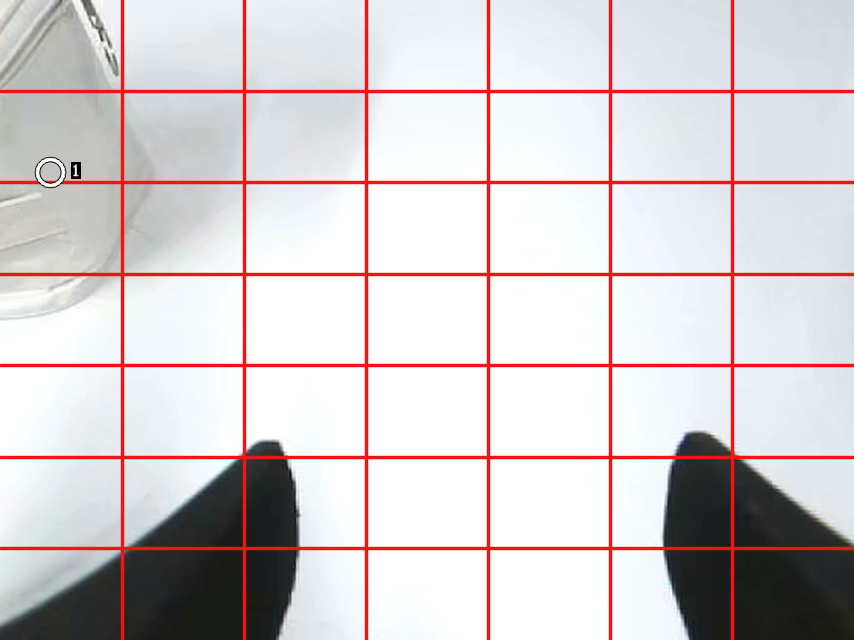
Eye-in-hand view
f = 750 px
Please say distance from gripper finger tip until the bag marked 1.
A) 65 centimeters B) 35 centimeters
B
